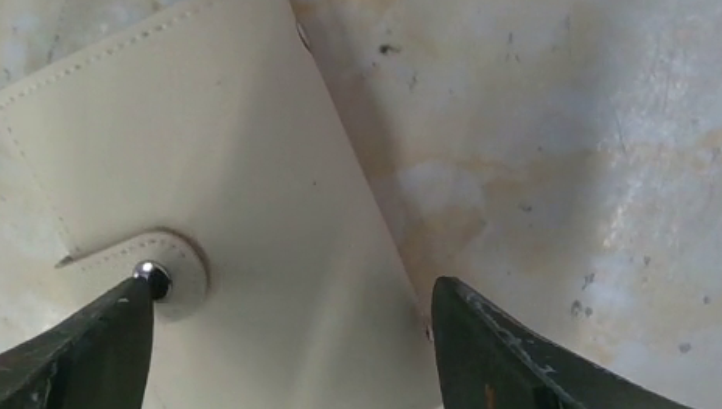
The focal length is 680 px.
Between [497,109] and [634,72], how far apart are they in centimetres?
2.8

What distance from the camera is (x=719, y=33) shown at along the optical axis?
0.14m

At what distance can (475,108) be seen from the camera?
0.488 feet

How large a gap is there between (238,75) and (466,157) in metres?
0.05

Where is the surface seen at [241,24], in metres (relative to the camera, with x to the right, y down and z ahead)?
(-0.026, -0.039, 0.144)

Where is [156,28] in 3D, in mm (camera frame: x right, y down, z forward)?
(-45, -39, 146)

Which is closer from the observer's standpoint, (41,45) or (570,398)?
(570,398)

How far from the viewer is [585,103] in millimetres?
144

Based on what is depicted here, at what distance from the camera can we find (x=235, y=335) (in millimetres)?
165

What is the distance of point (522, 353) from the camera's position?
100 mm

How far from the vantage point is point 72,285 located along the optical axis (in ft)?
0.55

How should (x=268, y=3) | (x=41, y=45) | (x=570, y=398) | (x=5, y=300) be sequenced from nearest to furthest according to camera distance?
(x=570, y=398) → (x=268, y=3) → (x=41, y=45) → (x=5, y=300)

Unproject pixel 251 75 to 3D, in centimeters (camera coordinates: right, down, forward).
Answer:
(-2.4, -2.8, 14.6)

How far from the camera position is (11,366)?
0.293ft

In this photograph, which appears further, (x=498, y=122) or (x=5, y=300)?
(x=5, y=300)

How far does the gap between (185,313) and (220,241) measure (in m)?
0.02

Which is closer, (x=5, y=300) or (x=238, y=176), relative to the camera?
(x=238, y=176)

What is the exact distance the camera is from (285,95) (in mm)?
148

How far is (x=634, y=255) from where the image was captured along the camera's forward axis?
153 mm

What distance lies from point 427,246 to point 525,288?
0.02 metres

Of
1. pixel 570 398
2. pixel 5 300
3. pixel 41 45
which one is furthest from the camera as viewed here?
pixel 5 300

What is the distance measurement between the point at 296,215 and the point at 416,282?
0.03 meters
